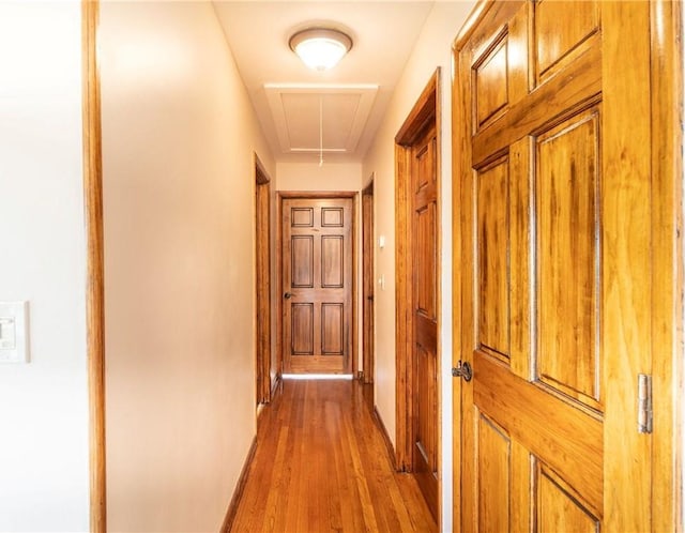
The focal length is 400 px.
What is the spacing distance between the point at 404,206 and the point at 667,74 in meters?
1.90

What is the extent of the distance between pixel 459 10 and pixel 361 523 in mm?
2336

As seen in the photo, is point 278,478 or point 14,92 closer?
point 14,92

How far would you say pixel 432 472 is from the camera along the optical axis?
81.7 inches

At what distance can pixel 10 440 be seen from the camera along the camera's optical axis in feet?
2.62

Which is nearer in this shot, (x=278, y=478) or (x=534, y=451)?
(x=534, y=451)

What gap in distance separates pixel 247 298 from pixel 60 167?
1.89m

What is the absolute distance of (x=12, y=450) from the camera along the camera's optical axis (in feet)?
2.63

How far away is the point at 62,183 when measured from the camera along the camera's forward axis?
2.62ft

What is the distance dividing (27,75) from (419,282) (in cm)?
199

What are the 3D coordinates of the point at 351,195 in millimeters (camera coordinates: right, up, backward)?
(103, 802, -4492)

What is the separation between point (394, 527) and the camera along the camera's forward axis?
6.47 feet

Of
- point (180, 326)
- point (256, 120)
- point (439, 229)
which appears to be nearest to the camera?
point (180, 326)

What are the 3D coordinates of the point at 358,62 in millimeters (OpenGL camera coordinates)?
(89, 1164, -2275)

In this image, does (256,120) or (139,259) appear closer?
(139,259)

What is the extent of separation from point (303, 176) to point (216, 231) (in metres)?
2.73

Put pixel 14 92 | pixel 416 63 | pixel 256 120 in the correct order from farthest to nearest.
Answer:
pixel 256 120 > pixel 416 63 > pixel 14 92

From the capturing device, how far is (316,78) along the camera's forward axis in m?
2.47

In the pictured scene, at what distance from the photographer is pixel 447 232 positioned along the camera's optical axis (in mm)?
1672

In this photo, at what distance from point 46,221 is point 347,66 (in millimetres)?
1969

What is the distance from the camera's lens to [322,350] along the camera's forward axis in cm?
461

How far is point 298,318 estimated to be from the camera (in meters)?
4.61

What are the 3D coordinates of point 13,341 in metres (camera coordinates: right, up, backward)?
(-0.66, -0.15, -0.80)
